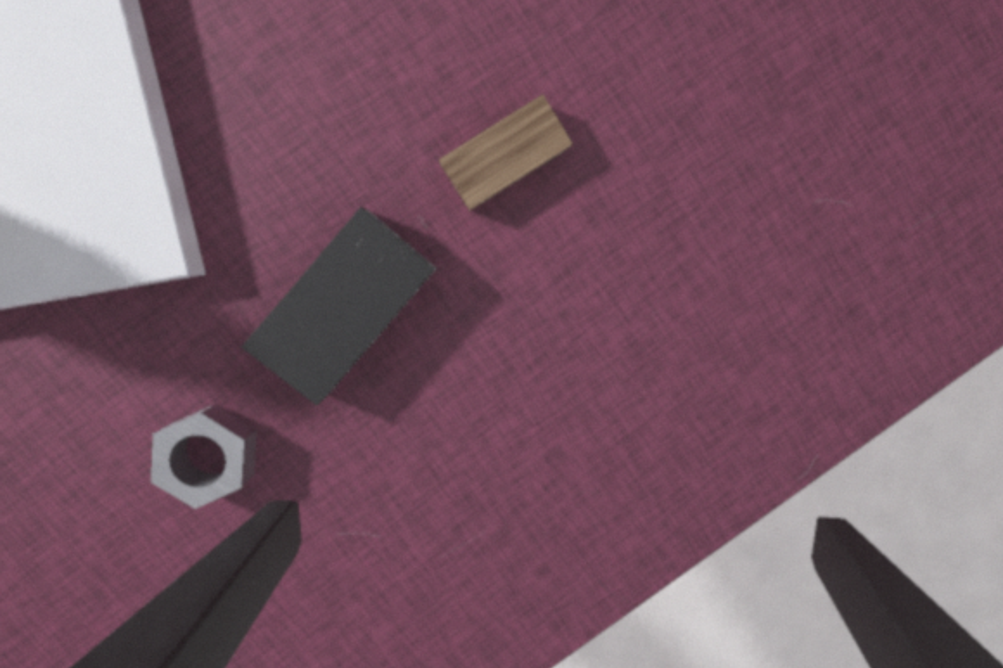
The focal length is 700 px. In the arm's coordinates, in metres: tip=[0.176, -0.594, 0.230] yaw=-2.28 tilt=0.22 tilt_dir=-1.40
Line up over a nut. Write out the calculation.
Nut: pixel (185, 475)
Going straight down, the gripper lands at: (489, 332)
Offset right in the picture ≈ -0.138 m
Offset up in the picture ≈ -0.067 m
Picture right, in the arm's axes = (cos(yaw), sin(yaw)) = (cos(-2.28), sin(-2.28)) = (-0.651, -0.759)
Picture up, in the arm's axes = (-sin(yaw), cos(yaw)) = (0.759, -0.651)
Move = offset right · picture right + offset up · picture up = -0.138 · (-0.651, -0.759) + (-0.067) · (0.759, -0.651) = (0.039, 0.148) m
New position = tip + move = (0.176, -0.594) + (0.039, 0.148) = (0.215, -0.446) m
Distance to move = √(0.039² + 0.148²) = 0.153 m
Already lined up (within 0.02 m)? 0.153 ≥ 0.02, so no
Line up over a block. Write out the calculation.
Block: pixel (339, 307)
Going straight down, the gripper lands at: (489, 332)
Offset right in the picture ≈ -0.067 m
Offset up in the picture ≈ 0.012 m
Picture right, in the arm's axes = (cos(yaw), sin(yaw)) = (cos(-2.28), sin(-2.28)) = (-0.651, -0.759)
Picture up, in the arm's axes = (-sin(yaw), cos(yaw)) = (0.759, -0.651)
Move = offset right · picture right + offset up · picture up = -0.067 · (-0.651, -0.759) + 0.012 · (0.759, -0.651) = (0.053, 0.043) m
New position = tip + move = (0.176, -0.594) + (0.053, 0.043) = (0.229, -0.551) m
Distance to move = √(0.053² + 0.043²) = 0.068 m
Already lined up (within 0.02 m)? 0.068 ≥ 0.02, so no
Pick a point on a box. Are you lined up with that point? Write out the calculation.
Box: pixel (82, 128)
Going straight down, the gripper lands at: (489, 332)
Offset right in the picture ≈ -0.171 m
Offset up in the picture ≈ 0.084 m
Picture right, in the arm's axes = (cos(yaw), sin(yaw)) = (cos(-2.28), sin(-2.28)) = (-0.651, -0.759)
Picture up, in the arm's axes = (-sin(yaw), cos(yaw)) = (0.759, -0.651)
Move = offset right · picture right + offset up · picture up = -0.171 · (-0.651, -0.759) + 0.084 · (0.759, -0.651) = (0.175, 0.075) m
New position = tip + move = (0.176, -0.594) + (0.175, 0.075) = (0.351, -0.519) m
Distance to move = √(0.175² + 0.075²) = 0.190 m
Lined up (within 0.02 m)? 0.190 ≥ 0.02, so no
